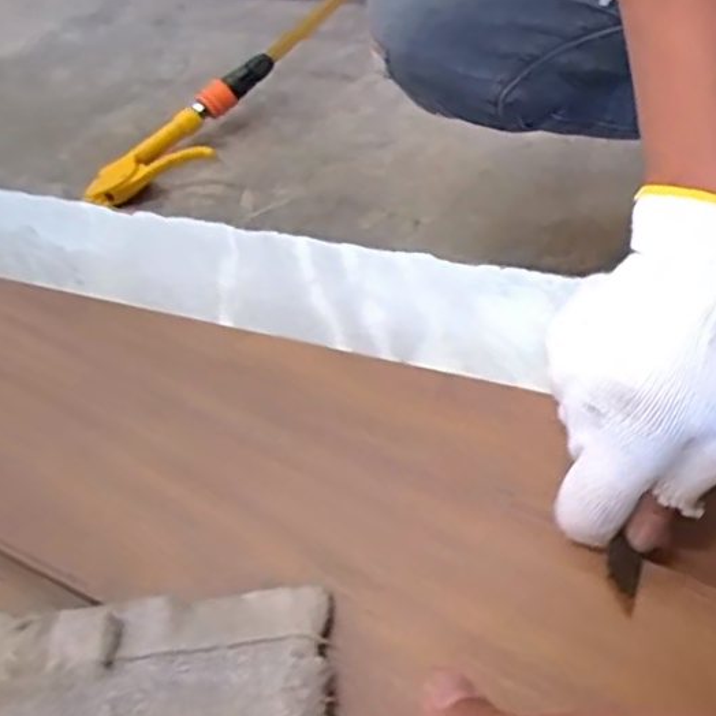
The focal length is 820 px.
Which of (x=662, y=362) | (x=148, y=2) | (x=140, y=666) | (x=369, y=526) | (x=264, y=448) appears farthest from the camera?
(x=148, y=2)

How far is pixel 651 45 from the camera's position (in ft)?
1.017

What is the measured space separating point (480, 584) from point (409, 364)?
13.3 cm

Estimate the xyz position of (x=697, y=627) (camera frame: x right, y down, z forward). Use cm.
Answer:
(12.4, 9.8, 29.6)

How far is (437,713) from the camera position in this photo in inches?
11.32

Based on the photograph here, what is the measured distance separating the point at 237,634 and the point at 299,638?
0.079 feet

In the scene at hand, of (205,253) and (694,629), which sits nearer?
(694,629)

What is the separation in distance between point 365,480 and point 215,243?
0.655 ft

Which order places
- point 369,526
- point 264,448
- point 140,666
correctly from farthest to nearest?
point 264,448 → point 369,526 → point 140,666

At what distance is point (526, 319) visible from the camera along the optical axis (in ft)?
1.415

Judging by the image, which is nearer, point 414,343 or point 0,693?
point 0,693

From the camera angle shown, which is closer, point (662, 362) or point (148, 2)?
point (662, 362)

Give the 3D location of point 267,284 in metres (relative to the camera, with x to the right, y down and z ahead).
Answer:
(-0.050, -0.043, 0.477)

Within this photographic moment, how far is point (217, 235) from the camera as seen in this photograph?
0.506 meters

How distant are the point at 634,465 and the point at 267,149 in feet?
1.732

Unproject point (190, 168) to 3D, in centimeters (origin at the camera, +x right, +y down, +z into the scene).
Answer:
(-14.1, -16.4, 72.0)

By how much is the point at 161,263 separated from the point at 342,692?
0.919 ft

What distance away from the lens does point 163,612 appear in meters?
0.331

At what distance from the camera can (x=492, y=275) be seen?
455 millimetres

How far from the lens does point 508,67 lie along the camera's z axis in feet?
1.426

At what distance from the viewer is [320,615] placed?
1.052 ft

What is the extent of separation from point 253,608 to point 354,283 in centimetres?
19.7

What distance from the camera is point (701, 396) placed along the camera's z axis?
0.280 meters
